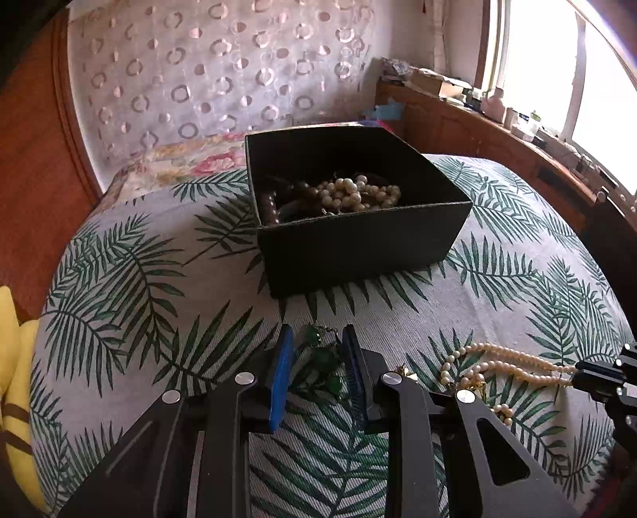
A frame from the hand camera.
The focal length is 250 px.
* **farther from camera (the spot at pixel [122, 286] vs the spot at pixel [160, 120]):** the spot at pixel [160, 120]
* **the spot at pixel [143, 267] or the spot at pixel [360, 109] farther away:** the spot at pixel [360, 109]
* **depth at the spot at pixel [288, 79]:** 143.8 centimeters
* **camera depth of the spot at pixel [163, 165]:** 86.1 centimeters
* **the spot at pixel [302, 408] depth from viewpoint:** 10.6 centimeters
